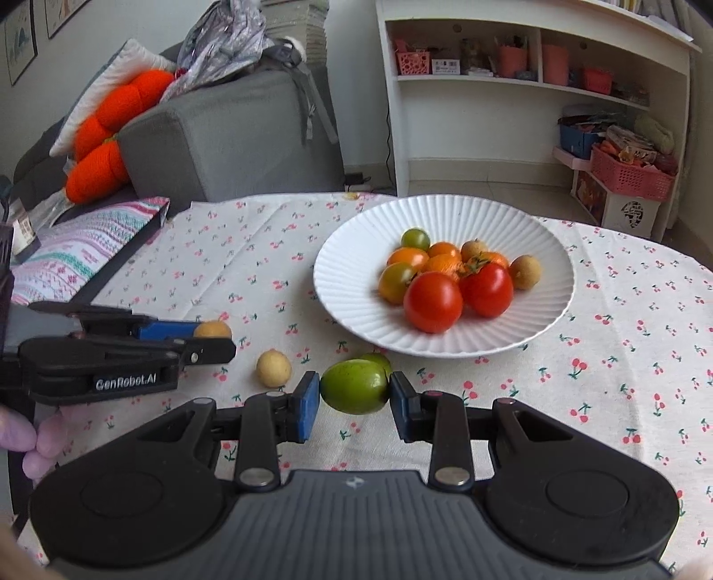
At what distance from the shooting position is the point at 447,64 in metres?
0.849

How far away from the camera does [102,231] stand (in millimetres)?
405

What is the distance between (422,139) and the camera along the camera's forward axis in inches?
46.09

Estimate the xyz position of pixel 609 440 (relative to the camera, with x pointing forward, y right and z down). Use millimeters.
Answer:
(149, 162, 87)

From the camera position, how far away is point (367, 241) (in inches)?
12.03

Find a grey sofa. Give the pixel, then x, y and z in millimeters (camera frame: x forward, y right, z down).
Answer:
(232, 134), at (532, -225, -314)

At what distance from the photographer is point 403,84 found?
102.0 centimetres

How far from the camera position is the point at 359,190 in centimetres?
121.7

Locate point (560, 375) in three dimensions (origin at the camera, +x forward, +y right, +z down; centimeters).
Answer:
(19.5, 14.4, 5.1)

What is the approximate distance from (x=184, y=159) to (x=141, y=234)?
0.141 metres

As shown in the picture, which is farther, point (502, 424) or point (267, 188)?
point (267, 188)

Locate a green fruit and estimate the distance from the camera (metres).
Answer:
(354, 386), 0.133 metres

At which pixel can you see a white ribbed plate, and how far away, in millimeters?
[357,272], 278 millimeters

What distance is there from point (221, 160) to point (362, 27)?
2.776 feet

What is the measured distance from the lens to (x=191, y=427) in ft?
0.236

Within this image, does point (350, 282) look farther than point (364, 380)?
Yes

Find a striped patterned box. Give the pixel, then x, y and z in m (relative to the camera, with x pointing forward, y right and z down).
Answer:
(85, 250), at (0.371, -0.401, -0.079)

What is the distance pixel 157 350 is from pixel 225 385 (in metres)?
0.095

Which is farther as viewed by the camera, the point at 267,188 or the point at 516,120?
the point at 516,120

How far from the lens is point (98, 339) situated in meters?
0.130

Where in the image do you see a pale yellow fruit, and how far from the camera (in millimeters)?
(273, 368), 219 millimeters

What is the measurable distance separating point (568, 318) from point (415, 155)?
3.795 ft
